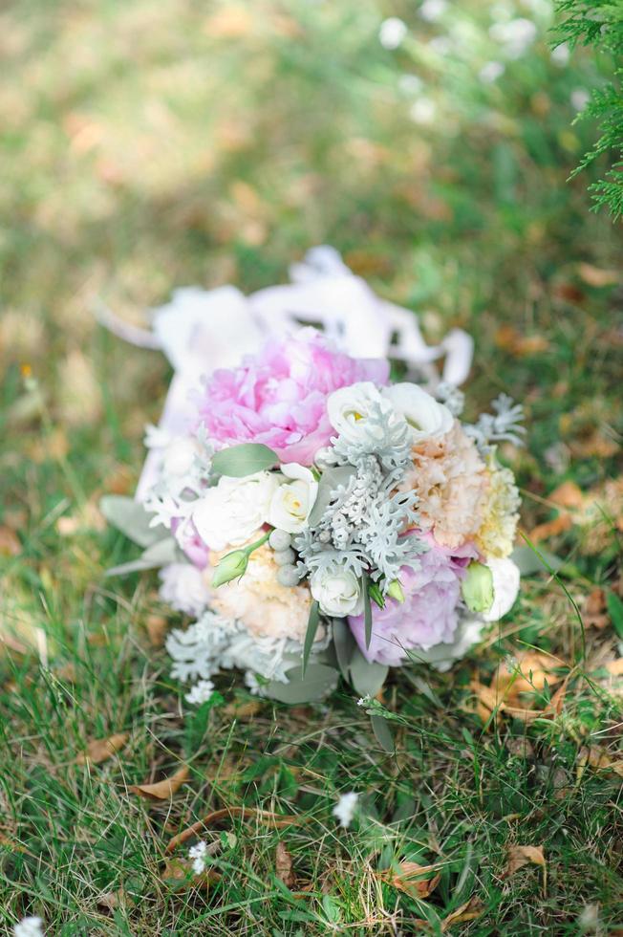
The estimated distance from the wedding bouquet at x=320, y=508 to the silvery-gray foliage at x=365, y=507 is 0.025 meters.
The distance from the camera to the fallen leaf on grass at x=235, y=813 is 0.725 meters.
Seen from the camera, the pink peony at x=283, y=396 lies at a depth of 0.710 meters.
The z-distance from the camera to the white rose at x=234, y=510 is 0.689 meters.
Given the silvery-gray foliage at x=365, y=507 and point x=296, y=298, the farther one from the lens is point x=296, y=298.
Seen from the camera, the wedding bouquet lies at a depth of 0.674 meters.
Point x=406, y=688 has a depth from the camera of 0.776 meters.
